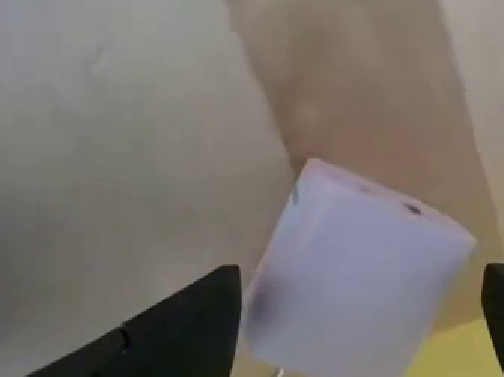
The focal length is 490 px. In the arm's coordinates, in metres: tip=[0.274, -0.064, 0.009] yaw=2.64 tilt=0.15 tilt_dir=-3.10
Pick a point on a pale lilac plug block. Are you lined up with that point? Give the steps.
Pale lilac plug block: pixel (355, 280)
Spot straight below the gripper: (372, 288)
Gap right in the picture: about -0.005 m
Gap up in the picture: about 0.005 m
Picture right, in the arm's axes = (cos(yaw), sin(yaw)) = (cos(2.64), sin(2.64)) = (-0.877, 0.481)
Picture up, in the arm's axes = (-sin(yaw), cos(yaw)) = (-0.481, -0.877)
Move = gap right * picture right + gap up * picture up = -0.005 * (-0.877, 0.481) + 0.005 * (-0.481, -0.877) = (0.002, -0.007) m
New position = tip + move = (0.274, -0.064) + (0.002, -0.007) = (0.276, -0.071) m
Distance to move = sqrt(0.002^2 + (-0.007)^2) = 0.007 m
Lined up (within 0.02 m)? 0.007 < 0.02, so yes
